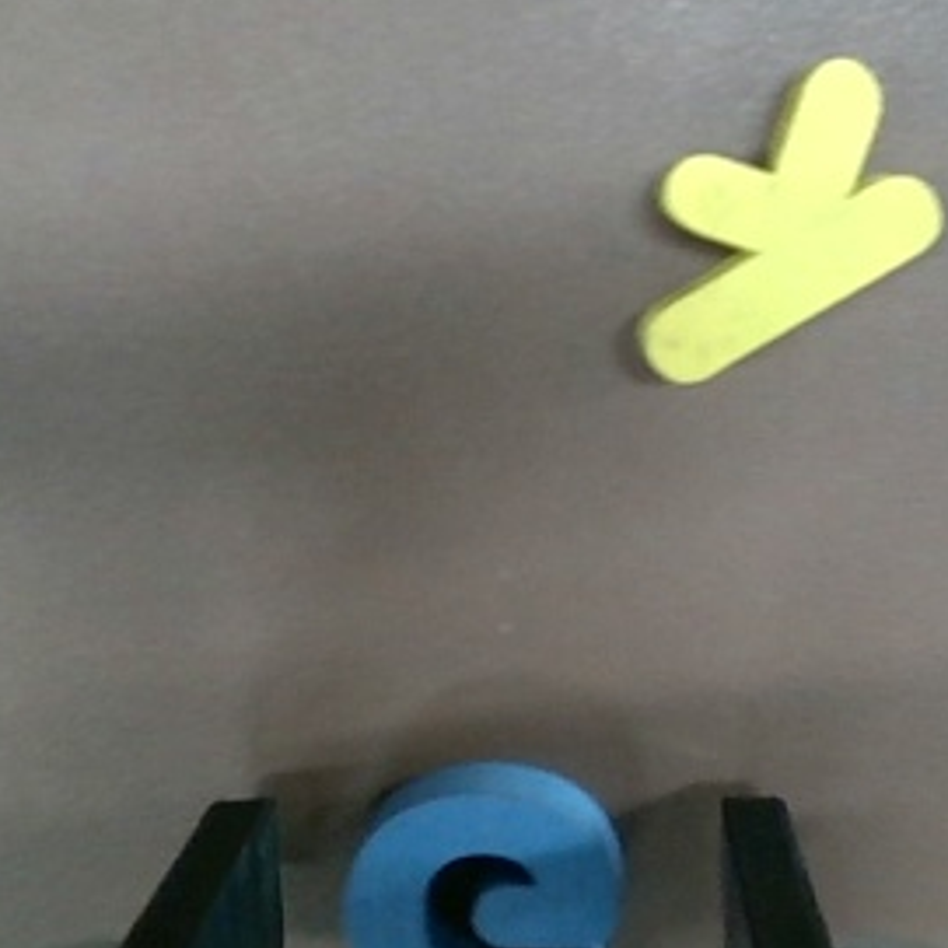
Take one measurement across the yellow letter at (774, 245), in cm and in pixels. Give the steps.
True span ≈ 1.9 cm
Endpoints: (722, 155), (816, 316)
Span in pixels = √((816 - 722)² + (316 - 155)²) = 186 px
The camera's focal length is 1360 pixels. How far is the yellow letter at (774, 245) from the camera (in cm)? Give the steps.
Depth = focal length · true span / span in pixels = 1360 · 1.9 / 186 = 13.9 cm
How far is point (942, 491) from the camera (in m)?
0.152
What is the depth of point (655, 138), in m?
0.144
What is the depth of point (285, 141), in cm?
14.4
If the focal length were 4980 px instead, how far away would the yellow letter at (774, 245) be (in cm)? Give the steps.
Depth = focal length · true span / span in pixels = 4980 · 1.9 / 186 = 50.9 cm
